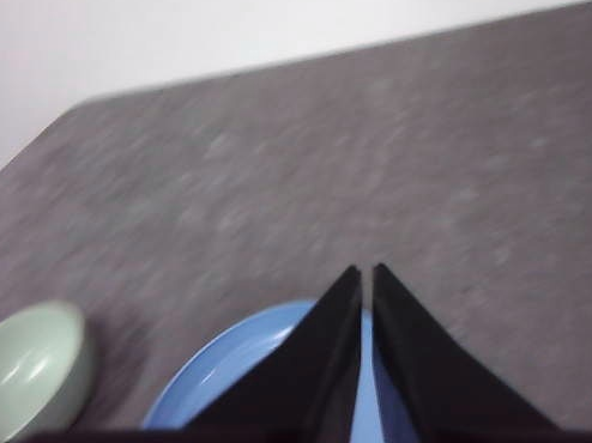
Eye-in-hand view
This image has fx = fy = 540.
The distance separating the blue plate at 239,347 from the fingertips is 32.5 cm.
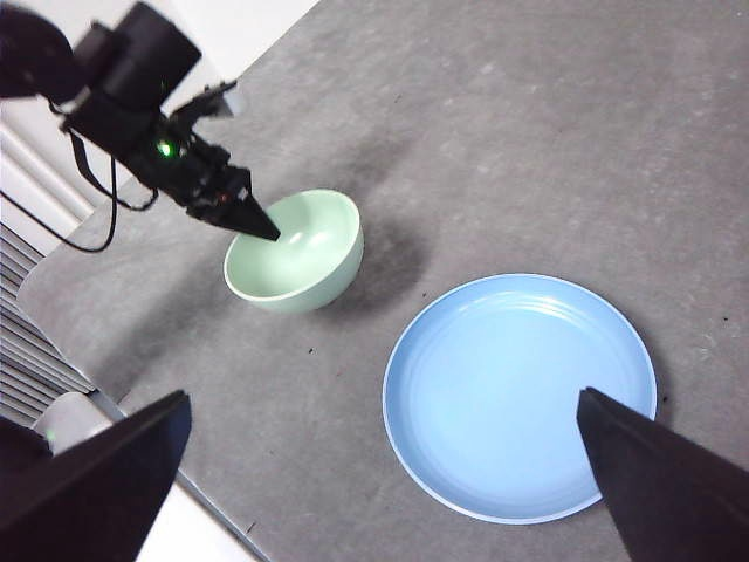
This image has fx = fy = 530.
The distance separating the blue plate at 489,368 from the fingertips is 32.0 cm.
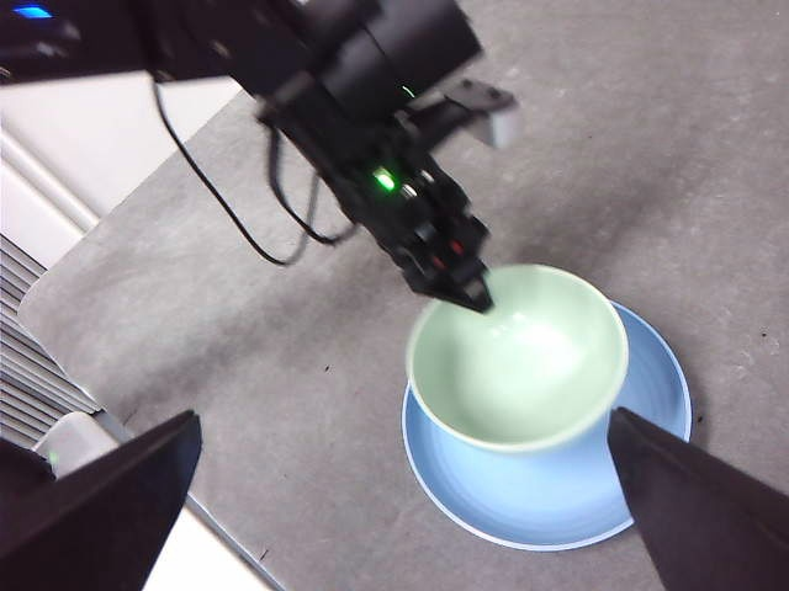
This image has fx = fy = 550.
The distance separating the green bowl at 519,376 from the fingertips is 26.9 cm.
